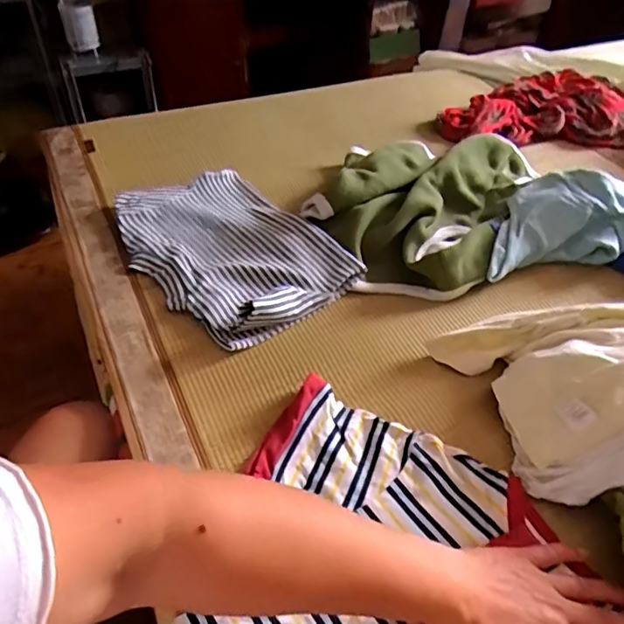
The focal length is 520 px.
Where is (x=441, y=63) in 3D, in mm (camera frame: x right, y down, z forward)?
(297, -568, 1199)

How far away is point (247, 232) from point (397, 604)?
1.614ft

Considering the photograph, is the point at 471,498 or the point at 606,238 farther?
the point at 606,238

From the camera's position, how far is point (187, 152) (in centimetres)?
99.3

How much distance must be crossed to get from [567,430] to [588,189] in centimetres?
37.3

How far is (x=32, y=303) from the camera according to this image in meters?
1.18

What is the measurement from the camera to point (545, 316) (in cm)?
55.4

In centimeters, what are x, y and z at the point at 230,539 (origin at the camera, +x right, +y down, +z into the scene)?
(-4.4, 12.2, 28.2)

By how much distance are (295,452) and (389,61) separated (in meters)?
1.64

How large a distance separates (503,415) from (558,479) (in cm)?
7.9

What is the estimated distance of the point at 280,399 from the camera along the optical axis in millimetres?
542

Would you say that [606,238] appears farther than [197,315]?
Yes

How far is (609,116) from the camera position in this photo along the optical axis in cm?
93.8

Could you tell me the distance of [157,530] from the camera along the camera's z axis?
0.868 ft

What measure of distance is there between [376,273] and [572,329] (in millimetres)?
228

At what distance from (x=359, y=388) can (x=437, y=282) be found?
0.567 ft

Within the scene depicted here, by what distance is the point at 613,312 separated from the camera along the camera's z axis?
54.2 centimetres

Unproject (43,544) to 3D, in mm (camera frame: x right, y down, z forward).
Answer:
(-116, 100, 226)

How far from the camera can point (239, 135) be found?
1.02 m

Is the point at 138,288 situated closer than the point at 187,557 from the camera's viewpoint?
No

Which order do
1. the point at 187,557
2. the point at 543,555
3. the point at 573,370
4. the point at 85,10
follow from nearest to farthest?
1. the point at 187,557
2. the point at 543,555
3. the point at 573,370
4. the point at 85,10

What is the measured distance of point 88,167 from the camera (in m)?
0.79

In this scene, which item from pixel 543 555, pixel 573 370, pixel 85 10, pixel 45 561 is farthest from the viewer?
pixel 85 10
